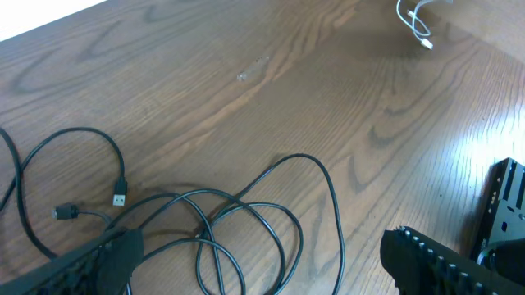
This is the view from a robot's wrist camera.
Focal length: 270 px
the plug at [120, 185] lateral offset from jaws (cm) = left by 17.5
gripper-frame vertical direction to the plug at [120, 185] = down
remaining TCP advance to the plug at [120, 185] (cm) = 20.0
